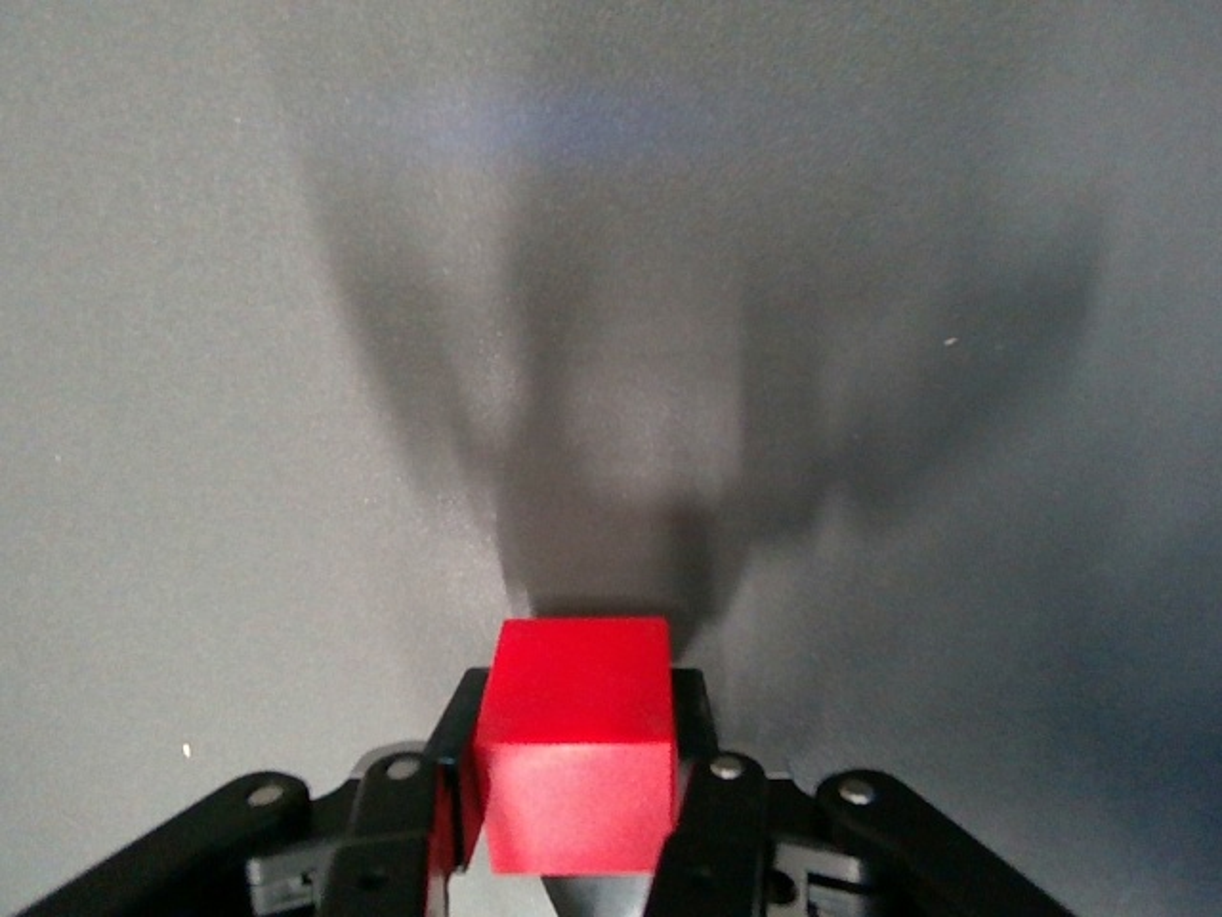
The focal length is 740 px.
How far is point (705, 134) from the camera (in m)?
0.124
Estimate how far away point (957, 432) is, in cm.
14.9
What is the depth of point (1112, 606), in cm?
16.9
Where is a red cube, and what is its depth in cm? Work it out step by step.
Position in the image: (575, 747)
Endpoints: (576, 618), (576, 875)
Apparent size = 875 - 618 = 257 px
Real size ≈ 4.6 cm
Distance from the camera = focal length · real size / apparent size = 740 · 4.6 / 257 = 13.2 cm
